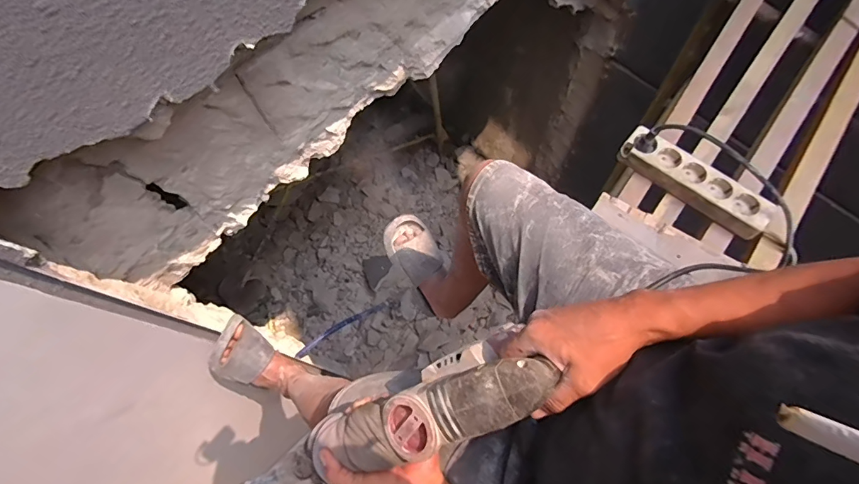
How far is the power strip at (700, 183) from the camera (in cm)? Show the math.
Endpoints: (625, 140), (768, 225)
Actual span ≈ 27.1 cm
Span in the image = √((768 − 625)² + (225 − 140)²) = 166 px
Focal length ≈ 440 px
Depth = focal length × actual span / span in the image = 440 × 27.1 / 166 = 71.8 cm
